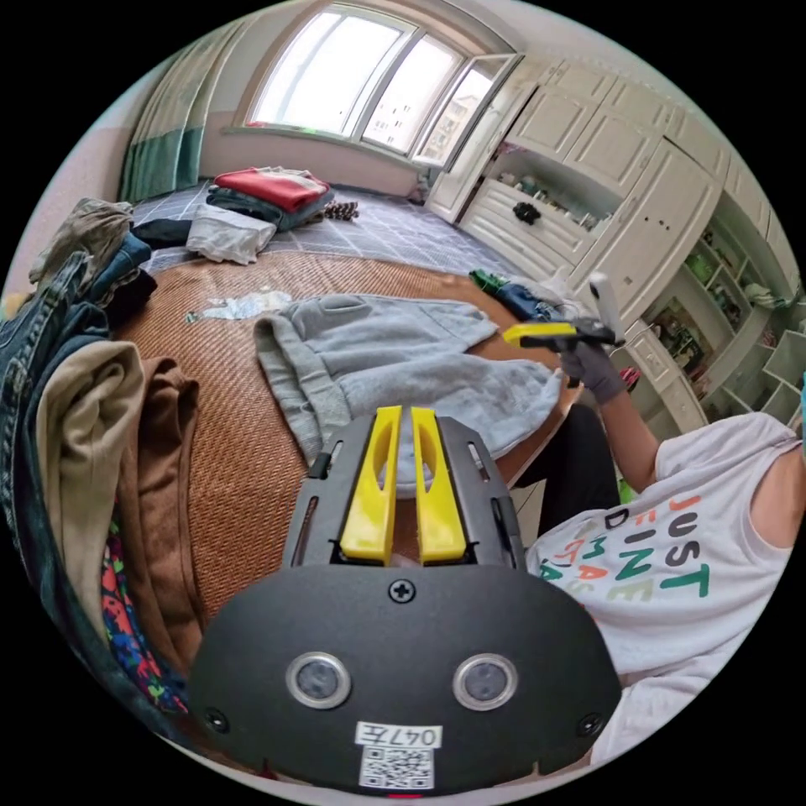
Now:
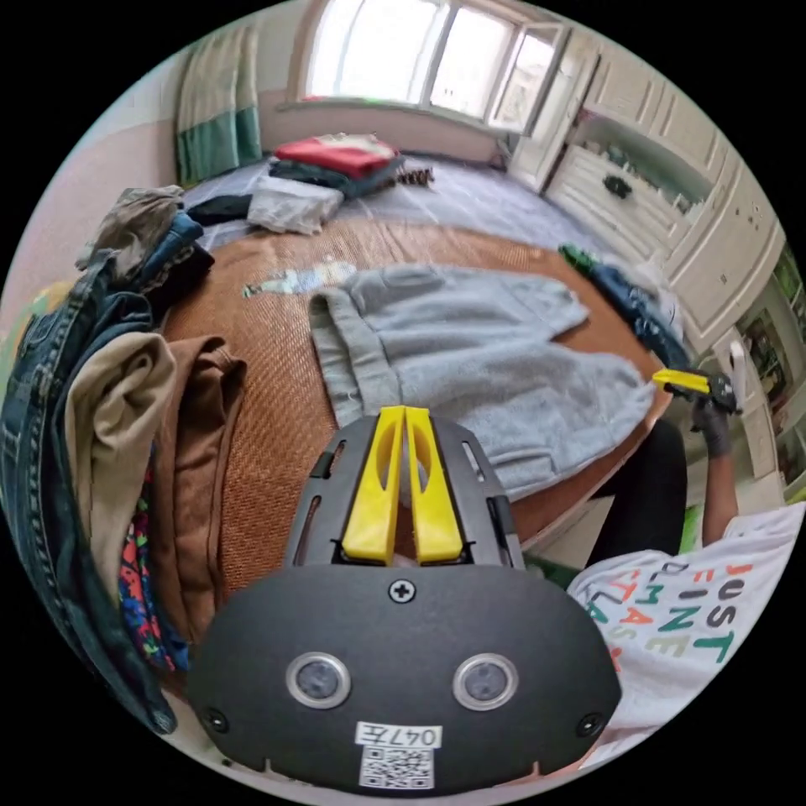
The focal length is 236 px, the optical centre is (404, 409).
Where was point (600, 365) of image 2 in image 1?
[512, 367]
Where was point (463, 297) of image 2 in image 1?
[388, 321]
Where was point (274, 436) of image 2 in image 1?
[234, 450]
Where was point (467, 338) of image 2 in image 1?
[395, 354]
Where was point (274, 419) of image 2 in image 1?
[231, 435]
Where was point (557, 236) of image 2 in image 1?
[468, 263]
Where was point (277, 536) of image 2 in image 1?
[251, 547]
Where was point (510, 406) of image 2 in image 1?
[438, 406]
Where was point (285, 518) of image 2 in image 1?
[257, 527]
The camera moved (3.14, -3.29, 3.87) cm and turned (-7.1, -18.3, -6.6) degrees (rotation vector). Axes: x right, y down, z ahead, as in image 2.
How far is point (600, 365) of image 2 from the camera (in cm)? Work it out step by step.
In image 1: (512, 367)
Lens distortion: too large to triangulate
Estimated depth ≈ 41.6 cm
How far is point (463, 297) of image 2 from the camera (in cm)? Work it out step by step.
In image 1: (388, 321)
Lens distortion: too large to triangulate
Estimated depth ≈ 41.2 cm
